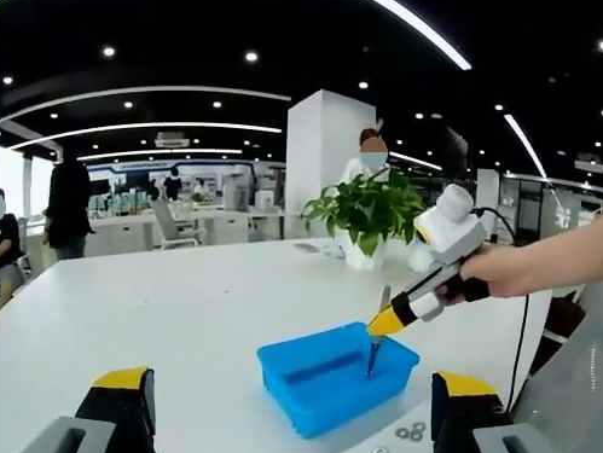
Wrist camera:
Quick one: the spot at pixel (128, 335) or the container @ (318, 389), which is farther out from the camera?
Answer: spot at pixel (128, 335)
